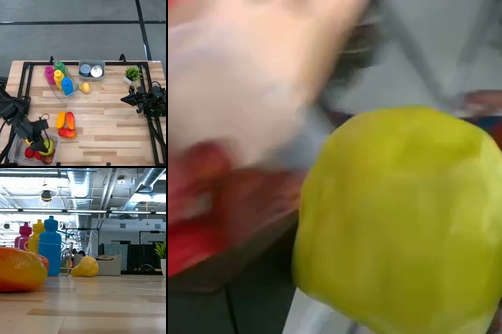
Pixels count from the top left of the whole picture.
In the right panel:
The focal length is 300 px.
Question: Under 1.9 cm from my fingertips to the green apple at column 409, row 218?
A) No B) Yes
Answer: A

